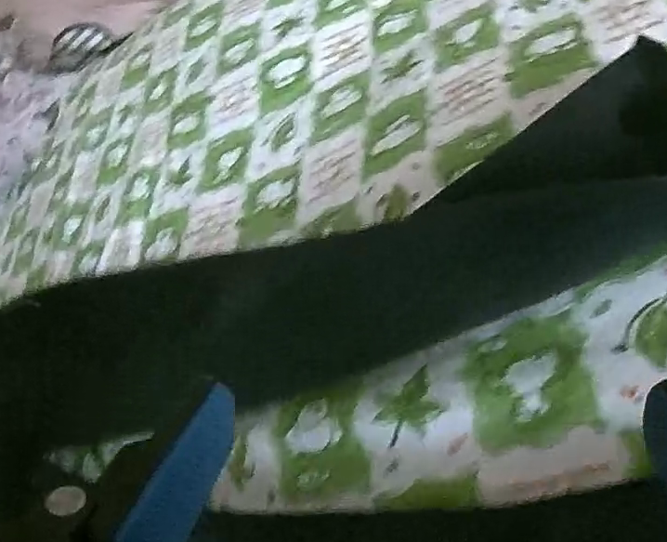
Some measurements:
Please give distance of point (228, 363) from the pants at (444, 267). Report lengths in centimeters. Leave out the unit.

9.3

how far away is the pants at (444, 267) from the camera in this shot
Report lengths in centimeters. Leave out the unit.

17.0

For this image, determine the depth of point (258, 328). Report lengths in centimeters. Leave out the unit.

20.6

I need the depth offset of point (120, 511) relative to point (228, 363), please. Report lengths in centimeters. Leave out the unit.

-14.0

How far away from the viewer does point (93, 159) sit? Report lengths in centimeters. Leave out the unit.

44.0

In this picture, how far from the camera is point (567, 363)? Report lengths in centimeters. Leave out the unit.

15.9

